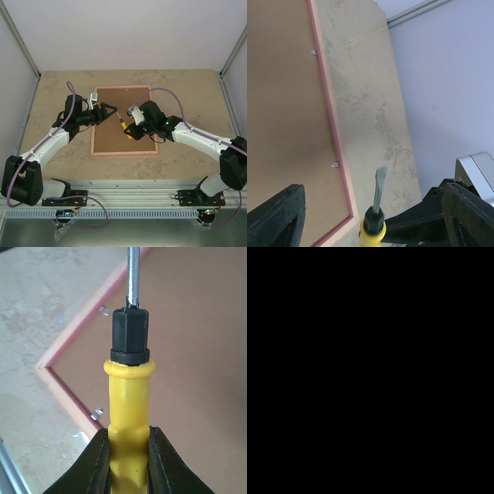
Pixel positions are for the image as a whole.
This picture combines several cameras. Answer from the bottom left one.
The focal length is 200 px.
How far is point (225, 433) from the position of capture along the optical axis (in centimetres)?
18.7

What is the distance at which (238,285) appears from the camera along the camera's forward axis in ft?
0.72

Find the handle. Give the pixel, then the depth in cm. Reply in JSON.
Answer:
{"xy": [128, 402], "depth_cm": 7.2}

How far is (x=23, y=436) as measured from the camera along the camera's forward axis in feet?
0.92

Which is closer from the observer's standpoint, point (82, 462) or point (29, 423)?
point (82, 462)

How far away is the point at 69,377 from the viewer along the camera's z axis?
265 millimetres

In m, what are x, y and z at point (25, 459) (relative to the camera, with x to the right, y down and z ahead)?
(-0.132, 0.120, 0.271)

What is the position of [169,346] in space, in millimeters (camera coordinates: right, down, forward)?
(52, -28, 228)

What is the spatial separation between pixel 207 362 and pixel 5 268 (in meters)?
0.41

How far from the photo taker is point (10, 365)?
32.2cm

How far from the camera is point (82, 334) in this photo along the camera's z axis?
0.27m

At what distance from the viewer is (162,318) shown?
239mm

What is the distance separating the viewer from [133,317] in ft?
0.22

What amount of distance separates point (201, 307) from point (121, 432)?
7.83 inches

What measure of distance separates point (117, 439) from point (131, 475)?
0.054ft

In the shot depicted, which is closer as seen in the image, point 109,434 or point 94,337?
point 109,434

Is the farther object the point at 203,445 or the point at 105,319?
the point at 105,319

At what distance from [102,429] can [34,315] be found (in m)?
0.30
